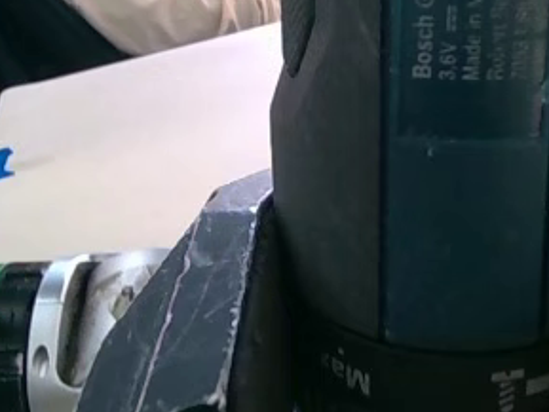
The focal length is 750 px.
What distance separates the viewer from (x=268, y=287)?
2.88 inches

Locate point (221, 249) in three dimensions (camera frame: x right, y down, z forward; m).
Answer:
(-0.005, 0.004, 0.072)

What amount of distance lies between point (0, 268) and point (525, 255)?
0.23 m

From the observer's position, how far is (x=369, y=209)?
0.07 metres

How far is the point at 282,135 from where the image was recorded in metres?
0.07

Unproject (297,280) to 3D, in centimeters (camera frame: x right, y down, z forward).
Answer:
(0.2, 0.7, 7.6)

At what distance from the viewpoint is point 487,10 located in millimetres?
56

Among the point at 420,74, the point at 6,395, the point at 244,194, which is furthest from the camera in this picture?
the point at 6,395

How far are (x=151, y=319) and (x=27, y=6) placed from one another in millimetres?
936

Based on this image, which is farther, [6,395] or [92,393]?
[6,395]

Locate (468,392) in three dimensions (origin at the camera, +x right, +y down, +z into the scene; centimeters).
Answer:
(1.8, 1.7, 7.0)

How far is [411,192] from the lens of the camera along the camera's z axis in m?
0.06

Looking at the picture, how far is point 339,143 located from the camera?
0.07 metres

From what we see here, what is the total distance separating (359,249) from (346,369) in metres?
0.01

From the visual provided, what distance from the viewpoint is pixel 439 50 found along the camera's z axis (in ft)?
0.19

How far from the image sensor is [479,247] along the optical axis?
0.06 metres

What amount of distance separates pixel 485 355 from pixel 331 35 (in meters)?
0.03

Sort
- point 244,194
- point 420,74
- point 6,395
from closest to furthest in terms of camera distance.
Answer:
point 420,74 → point 244,194 → point 6,395

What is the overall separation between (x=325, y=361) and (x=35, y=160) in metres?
0.51

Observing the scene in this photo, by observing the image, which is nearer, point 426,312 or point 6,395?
point 426,312

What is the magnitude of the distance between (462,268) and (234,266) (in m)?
0.02

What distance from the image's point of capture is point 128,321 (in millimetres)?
67

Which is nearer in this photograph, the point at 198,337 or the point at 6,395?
the point at 198,337
